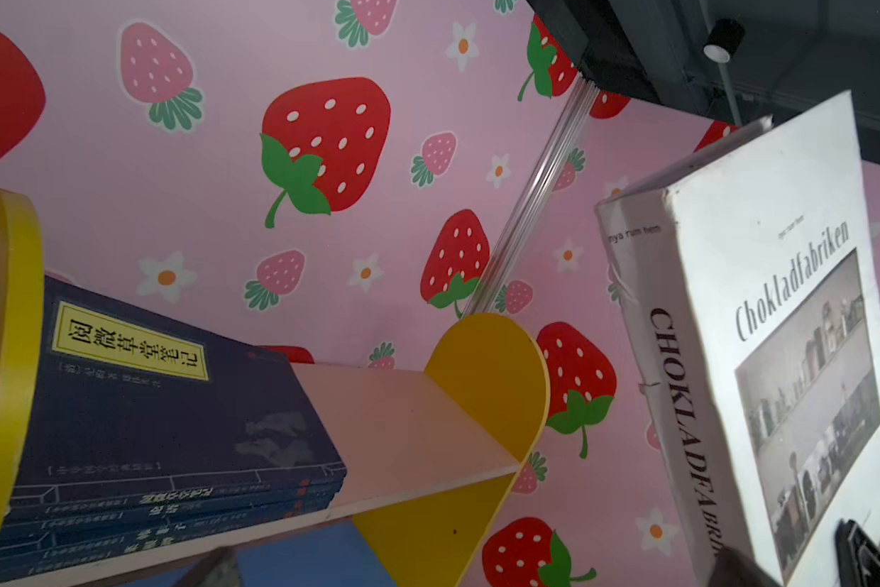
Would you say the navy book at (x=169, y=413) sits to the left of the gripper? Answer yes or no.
Yes
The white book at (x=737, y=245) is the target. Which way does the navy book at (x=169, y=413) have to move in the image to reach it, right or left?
Right
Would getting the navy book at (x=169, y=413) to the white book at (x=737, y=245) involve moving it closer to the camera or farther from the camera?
Closer
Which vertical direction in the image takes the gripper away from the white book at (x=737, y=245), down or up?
Down
